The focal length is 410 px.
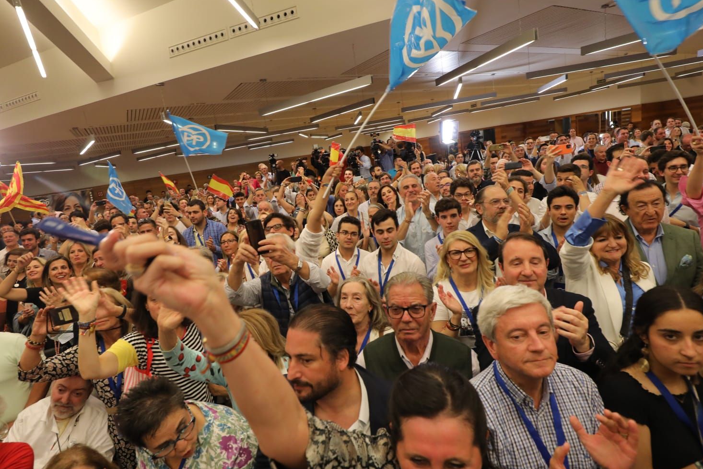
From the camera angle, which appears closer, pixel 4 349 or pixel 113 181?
pixel 4 349

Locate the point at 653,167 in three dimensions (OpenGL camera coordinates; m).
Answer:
(3.51, 0.78, -4.88)

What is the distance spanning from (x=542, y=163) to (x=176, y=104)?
8.72 meters

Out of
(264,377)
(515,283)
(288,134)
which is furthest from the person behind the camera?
(288,134)

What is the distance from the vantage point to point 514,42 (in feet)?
20.1

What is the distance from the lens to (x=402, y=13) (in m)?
3.07

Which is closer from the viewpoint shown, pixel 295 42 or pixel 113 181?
pixel 113 181

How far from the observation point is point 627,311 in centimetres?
228

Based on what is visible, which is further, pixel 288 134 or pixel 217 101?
pixel 288 134

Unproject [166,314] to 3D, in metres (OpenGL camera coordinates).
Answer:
(-0.84, -0.36, -1.79)

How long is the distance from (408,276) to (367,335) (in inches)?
23.3

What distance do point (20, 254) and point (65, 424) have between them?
10.1 ft

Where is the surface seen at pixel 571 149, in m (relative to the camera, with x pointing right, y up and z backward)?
(3.53, 1.37, -6.70)

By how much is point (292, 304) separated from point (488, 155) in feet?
23.5

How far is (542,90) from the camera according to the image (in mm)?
11750

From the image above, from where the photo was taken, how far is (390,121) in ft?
51.7

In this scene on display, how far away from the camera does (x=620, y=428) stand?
1255 mm

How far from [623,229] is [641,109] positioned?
780 inches

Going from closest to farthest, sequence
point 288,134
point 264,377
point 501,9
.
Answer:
point 264,377, point 501,9, point 288,134

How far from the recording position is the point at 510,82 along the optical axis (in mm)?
16856

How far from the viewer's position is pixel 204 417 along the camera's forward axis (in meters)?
1.67

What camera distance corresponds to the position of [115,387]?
7.34ft

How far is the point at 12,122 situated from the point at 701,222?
13.5m
